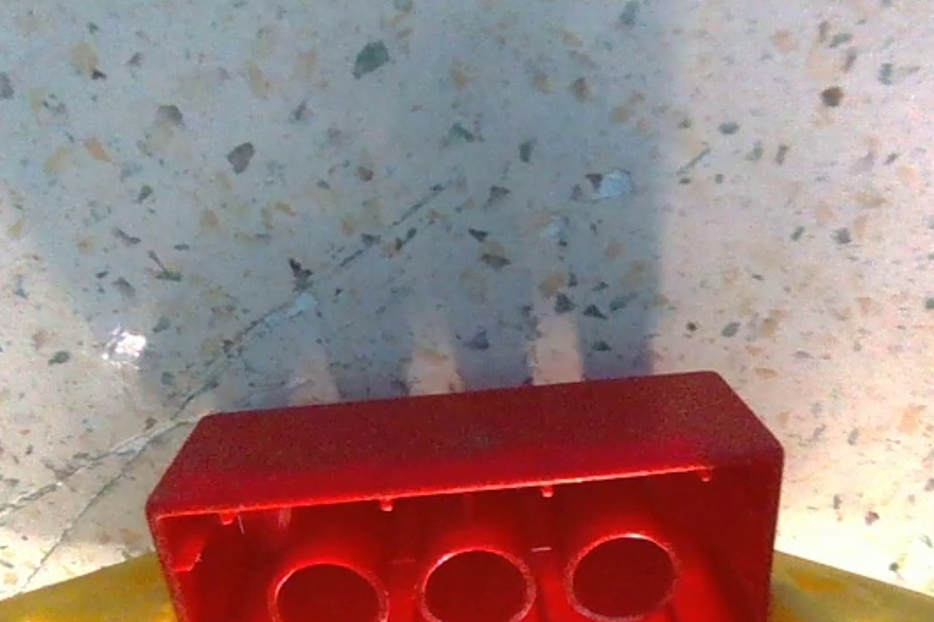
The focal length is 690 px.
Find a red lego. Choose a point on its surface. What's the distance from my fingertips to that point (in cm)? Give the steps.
Where the fingertips would meet: pixel (479, 582), depth ~ 9.3 cm
Red lego: pixel (464, 550), depth ~ 7.1 cm
Ahead = object depth - fingertip depth = 7.1 - 9.3 = -2.2 cm
Right of the fingertips ~ -0.2 cm
Down from the fingertips ~ -1.1 cm
Straight-line distance = sqrt(ahead**2 + right**2 + down**2) = sqrt((-2.2)**2 + (-0.2)**2 + (-1.1)**2) = 2.5 cm
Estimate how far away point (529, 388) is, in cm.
8.9
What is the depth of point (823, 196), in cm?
8.4
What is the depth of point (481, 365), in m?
0.090
